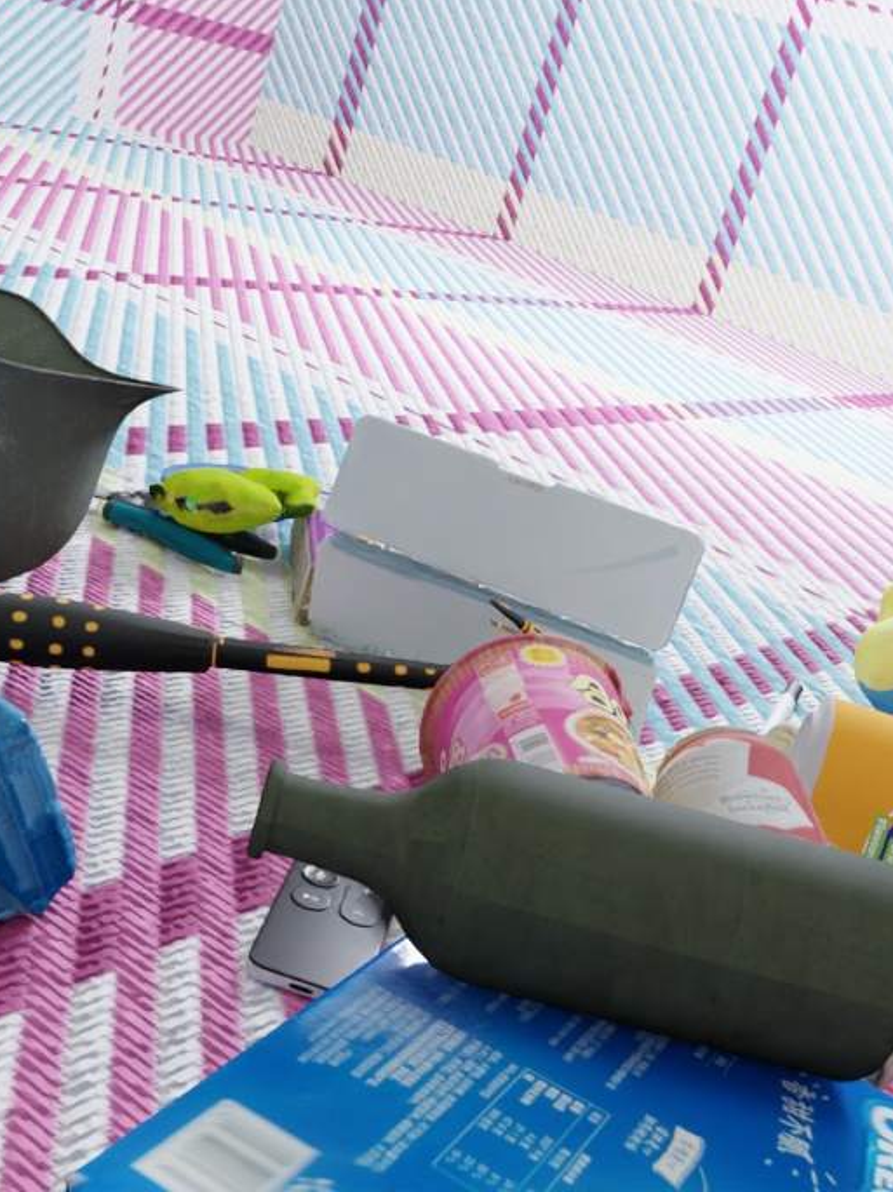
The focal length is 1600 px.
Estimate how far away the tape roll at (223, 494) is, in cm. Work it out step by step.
Endpoints: (149, 492), (282, 504)
Actual span ~ 8.7 cm
Apparent span = sqrt((282 - 149)**2 + (504 - 492)**2) = 134 px
Distance = focal length * actual span / apparent span = 1600 * 8.7 / 134 = 103.9 cm
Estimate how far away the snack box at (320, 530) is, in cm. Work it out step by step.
Endpoints: (295, 617), (526, 622)
Actual span ~ 14.1 cm
Apparent span = sqrt((526 - 295)**2 + (622 - 617)**2) = 231 px
Distance = focal length * actual span / apparent span = 1600 * 14.1 / 231 = 97.7 cm
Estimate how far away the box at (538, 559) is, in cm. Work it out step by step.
Endpoints: (295, 529), (657, 654)
Actual span ~ 20.2 cm
Apparent span = sqrt((657 - 295)**2 + (654 - 529)**2) = 383 px
Distance = focal length * actual span / apparent span = 1600 * 20.2 / 383 = 84.4 cm
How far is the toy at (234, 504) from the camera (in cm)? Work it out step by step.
Endpoints: (148, 494), (320, 494)
Actual span ~ 10.3 cm
Apparent span = 320 - 148 = 172 px
Distance = focal length * actual span / apparent span = 1600 * 10.3 / 172 = 95.8 cm
